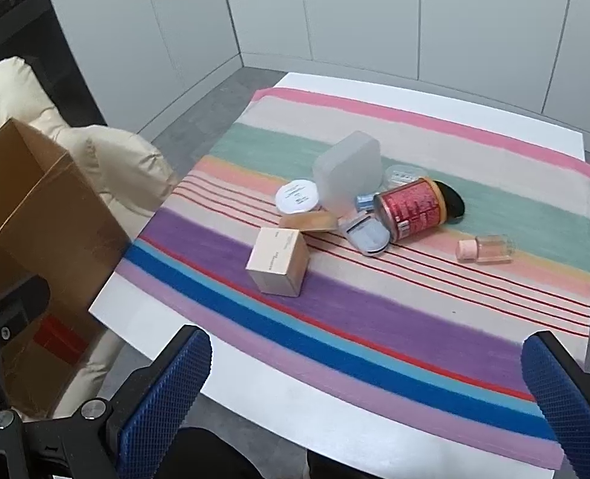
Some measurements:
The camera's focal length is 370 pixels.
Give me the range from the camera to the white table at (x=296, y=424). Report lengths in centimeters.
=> Maybe 31.1 cm.
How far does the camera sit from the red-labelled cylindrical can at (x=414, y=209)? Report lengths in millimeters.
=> About 364 mm from the camera.
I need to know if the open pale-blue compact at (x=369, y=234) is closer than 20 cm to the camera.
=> No.
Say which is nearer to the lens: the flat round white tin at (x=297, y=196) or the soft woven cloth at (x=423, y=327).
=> The soft woven cloth.
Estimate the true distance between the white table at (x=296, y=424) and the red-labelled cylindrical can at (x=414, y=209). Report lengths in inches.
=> My estimate is 9.5 in.
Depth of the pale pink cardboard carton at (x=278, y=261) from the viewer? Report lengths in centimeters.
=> Around 35.5 cm.
